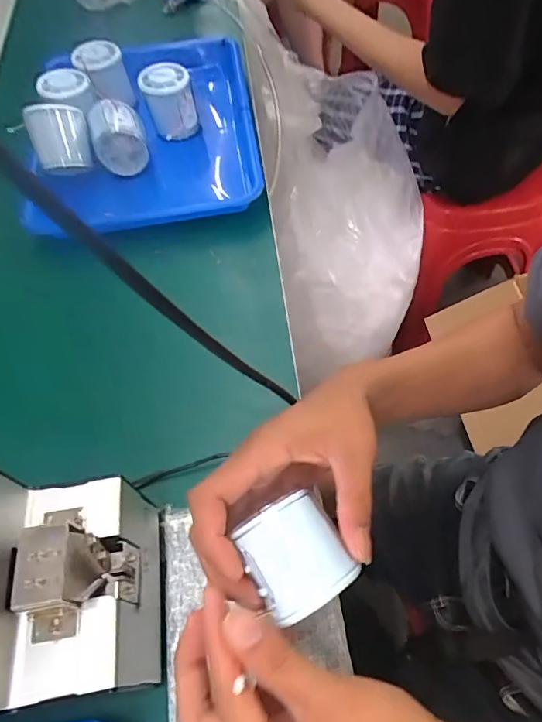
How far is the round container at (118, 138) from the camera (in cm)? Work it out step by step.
Endpoints: (108, 99), (127, 178)
Physical span ≈ 9.1 cm
Span in the image = √((127 - 108)² + (178 - 99)²) = 81 px
Focal length ≈ 480 px
Depth = focal length · physical span / span in the image = 480 · 9.1 / 81 = 53.9 cm
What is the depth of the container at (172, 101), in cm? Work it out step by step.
Endpoints: (160, 62), (177, 141)
Physical span ≈ 9.6 cm
Span in the image = √((177 - 160)² + (141 - 62)²) = 81 px
Depth = focal length · physical span / span in the image = 480 · 9.6 / 81 = 56.9 cm
